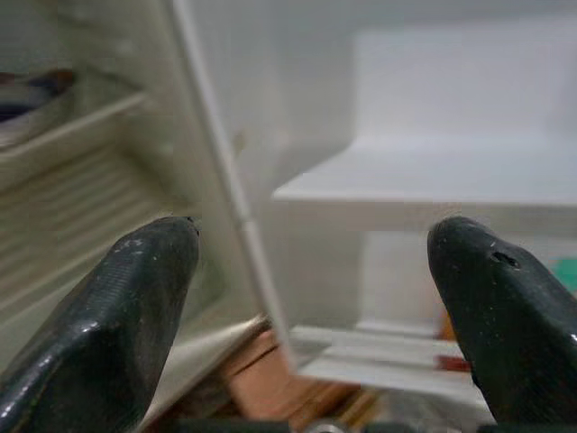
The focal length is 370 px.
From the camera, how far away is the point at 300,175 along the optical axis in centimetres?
29.6

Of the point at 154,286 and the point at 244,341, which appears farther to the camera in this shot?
the point at 244,341

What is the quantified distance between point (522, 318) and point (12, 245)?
0.555 m

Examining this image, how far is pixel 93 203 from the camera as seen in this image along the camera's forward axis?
0.507m

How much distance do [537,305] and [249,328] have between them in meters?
0.562

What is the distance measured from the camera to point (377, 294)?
423 mm

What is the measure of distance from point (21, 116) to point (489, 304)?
38.7cm

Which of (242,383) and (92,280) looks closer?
(92,280)

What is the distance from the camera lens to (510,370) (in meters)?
0.069

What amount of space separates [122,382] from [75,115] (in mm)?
375

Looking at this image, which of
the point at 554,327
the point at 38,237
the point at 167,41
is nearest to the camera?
the point at 554,327

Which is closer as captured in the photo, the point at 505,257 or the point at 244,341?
the point at 505,257

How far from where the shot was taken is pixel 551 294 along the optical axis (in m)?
0.063

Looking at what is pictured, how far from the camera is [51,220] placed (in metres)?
0.486

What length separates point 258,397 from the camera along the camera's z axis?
0.566 meters

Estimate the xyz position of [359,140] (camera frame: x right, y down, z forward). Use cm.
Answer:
(5.7, -6.2, 30.1)

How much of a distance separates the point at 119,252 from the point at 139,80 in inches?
14.12

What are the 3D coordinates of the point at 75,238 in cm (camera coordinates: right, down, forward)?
(-27.1, 3.0, 46.0)

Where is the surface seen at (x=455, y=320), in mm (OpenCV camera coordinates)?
(40, 26, 89)

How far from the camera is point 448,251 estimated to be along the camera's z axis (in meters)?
0.092

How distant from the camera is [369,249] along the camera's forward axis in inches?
14.51

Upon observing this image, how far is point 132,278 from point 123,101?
1.247 ft

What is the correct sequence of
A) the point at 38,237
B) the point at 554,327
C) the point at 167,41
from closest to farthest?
the point at 554,327 → the point at 167,41 → the point at 38,237
